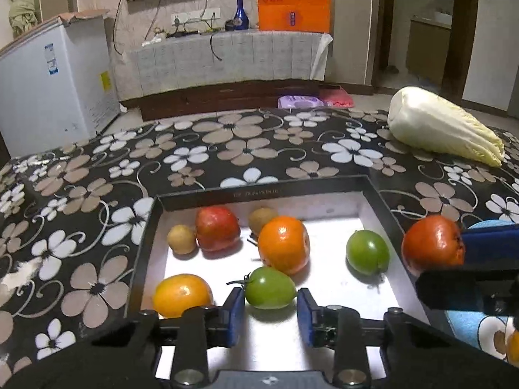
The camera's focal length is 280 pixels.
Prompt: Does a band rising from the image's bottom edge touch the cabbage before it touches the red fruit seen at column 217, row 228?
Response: No.

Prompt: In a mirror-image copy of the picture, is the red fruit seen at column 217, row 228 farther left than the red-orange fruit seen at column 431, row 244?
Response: No.

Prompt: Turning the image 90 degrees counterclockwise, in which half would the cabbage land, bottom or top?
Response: Top.

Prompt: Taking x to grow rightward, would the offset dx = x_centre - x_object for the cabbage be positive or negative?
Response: Negative.

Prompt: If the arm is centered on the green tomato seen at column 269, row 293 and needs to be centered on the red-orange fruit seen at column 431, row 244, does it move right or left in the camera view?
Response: Right.

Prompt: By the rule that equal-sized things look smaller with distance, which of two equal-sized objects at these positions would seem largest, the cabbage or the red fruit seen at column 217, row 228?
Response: The red fruit.

